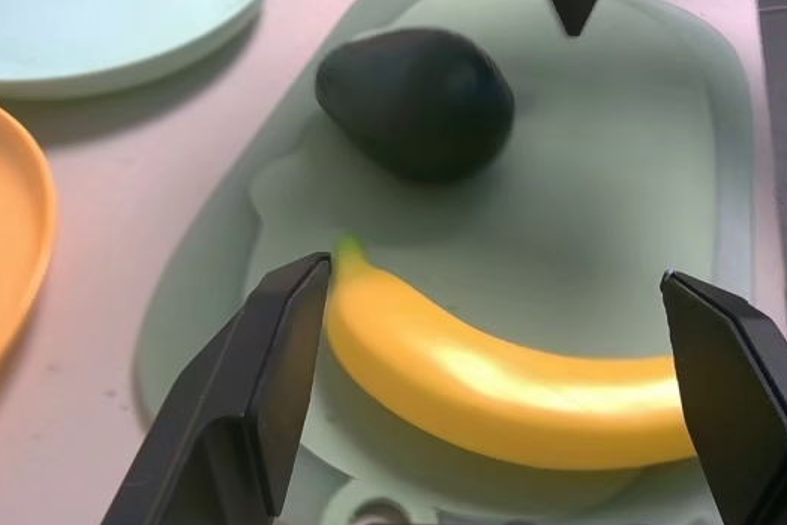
Q: Can I get the width of the avocado, in centimeters?
A: 7.7 cm
Q: I need to know which of the banana and the avocado is farther from the camera.
A: the avocado
Q: How far away from the viewer does the pale mint green plate @ column 619, row 183 sit, in centimeters?
A: 26.6 cm
